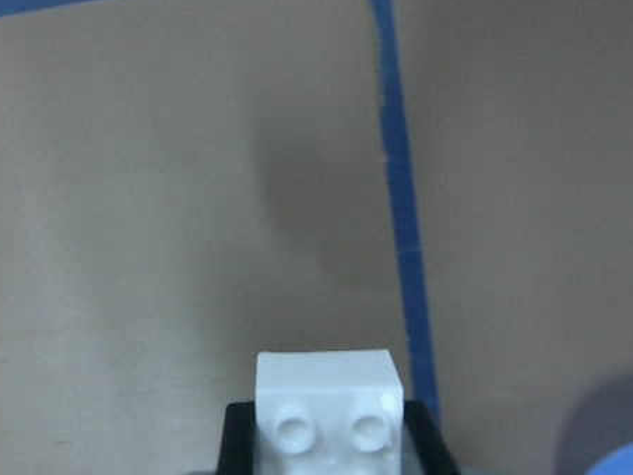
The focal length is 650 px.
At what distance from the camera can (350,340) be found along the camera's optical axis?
0.258m

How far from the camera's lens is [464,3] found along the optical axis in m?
0.238

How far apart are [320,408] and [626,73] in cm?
17.9

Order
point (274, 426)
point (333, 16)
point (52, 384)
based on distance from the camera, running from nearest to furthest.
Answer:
point (274, 426)
point (333, 16)
point (52, 384)

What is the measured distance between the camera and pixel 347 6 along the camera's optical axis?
0.773 ft

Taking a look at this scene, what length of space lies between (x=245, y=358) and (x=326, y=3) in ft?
0.459

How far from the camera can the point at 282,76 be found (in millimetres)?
240

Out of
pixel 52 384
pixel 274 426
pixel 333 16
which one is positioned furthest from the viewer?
pixel 52 384

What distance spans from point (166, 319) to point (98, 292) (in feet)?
0.094

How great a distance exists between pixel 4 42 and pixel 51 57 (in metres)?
0.018

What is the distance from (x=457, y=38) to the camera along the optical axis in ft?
0.789

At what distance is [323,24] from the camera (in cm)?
23.7

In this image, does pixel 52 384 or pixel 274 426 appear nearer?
pixel 274 426

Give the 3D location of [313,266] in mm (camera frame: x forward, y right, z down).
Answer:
(254, -1, 11)

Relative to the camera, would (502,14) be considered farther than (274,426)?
Yes

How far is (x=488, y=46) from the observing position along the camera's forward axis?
0.792ft

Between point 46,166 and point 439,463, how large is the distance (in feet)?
0.604

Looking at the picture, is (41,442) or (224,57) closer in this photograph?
(224,57)

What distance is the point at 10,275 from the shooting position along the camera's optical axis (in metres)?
0.247

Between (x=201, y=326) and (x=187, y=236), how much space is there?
0.036 m

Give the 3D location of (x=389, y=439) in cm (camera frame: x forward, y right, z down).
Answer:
(14.8, 1.6, 4.5)

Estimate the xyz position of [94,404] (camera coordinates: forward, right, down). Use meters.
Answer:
(0.259, -0.090, 0.067)

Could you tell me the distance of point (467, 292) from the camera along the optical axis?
260mm
